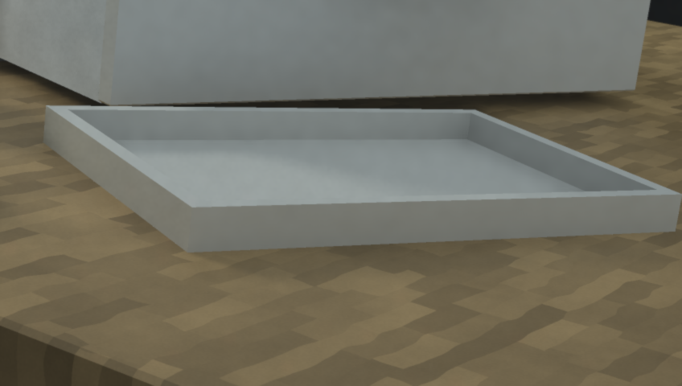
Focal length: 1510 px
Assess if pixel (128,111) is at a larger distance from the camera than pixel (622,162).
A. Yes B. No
B.
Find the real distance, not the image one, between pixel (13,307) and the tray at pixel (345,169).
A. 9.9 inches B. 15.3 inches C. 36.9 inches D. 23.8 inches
A.
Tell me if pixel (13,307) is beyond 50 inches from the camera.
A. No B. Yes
A.
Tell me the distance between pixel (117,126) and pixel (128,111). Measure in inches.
0.3 inches.
